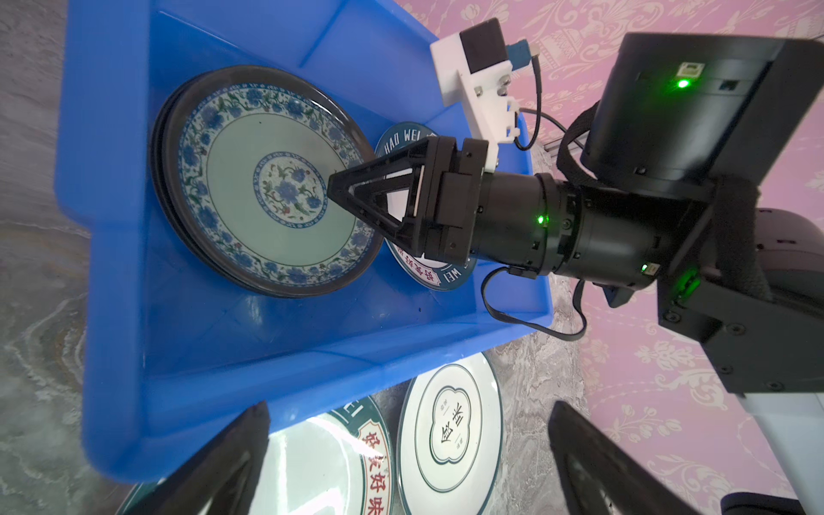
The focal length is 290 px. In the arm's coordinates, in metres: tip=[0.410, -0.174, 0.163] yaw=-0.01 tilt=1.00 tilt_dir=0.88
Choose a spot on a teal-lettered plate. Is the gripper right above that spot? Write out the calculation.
Teal-lettered plate: at (327, 462)
Where the gripper would land: (323, 394)
Gap right in the image: about 0.060 m
Gap up in the image: about -0.064 m
Image right, in the arm's axes = (cos(yaw), sin(yaw)) = (cos(-0.01), sin(-0.01)) = (1.000, -0.010)
Image up, in the arm's axes = (-sin(yaw), cos(yaw)) = (0.010, 1.000)
Move = gap right * image right + gap up * image up = 0.060 * (1.000, -0.010) + (-0.064) * (0.010, 1.000) = (0.059, -0.065) m
Target = tip + move = (0.410, -0.174) + (0.059, -0.065) = (0.469, -0.239) m
Length of the move = sqrt(0.059^2 + (-0.065)^2) = 0.088 m
Lined up (within 0.02 m)? 0.088 >= 0.02, so no
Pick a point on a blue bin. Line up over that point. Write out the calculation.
Blue bin: at (195, 347)
Where the gripper would land: (323, 394)
Gap right in the image: about -0.034 m
Gap up in the image: about 0.018 m
Image right, in the arm's axes = (cos(yaw), sin(yaw)) = (cos(-0.01), sin(-0.01)) = (1.000, -0.010)
Image up, in the arm's axes = (-sin(yaw), cos(yaw)) = (0.010, 1.000)
Move = gap right * image right + gap up * image up = -0.034 * (1.000, -0.010) + 0.018 * (0.010, 1.000) = (-0.034, 0.018) m
Target = tip + move = (0.410, -0.174) + (-0.034, 0.018) = (0.376, -0.156) m
Length of the move = sqrt((-0.034)^2 + 0.018^2) = 0.038 m
Lined up to begin with (within 0.02 m)? 0.038 >= 0.02, so no
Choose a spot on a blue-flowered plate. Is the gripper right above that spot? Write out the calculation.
Blue-flowered plate: at (255, 138)
Where the gripper would land: (323, 394)
Gap right in the image: about -0.022 m
Gap up in the image: about 0.147 m
Image right, in the arm's axes = (cos(yaw), sin(yaw)) = (cos(-0.01), sin(-0.01)) = (1.000, -0.010)
Image up, in the arm's axes = (-sin(yaw), cos(yaw)) = (0.010, 1.000)
Move = gap right * image right + gap up * image up = -0.022 * (1.000, -0.010) + 0.147 * (0.010, 1.000) = (-0.021, 0.147) m
Target = tip + move = (0.410, -0.174) + (-0.021, 0.147) = (0.389, -0.027) m
Length of the move = sqrt((-0.021)^2 + 0.147^2) = 0.148 m
Lined up (within 0.02 m)? 0.148 >= 0.02, so no
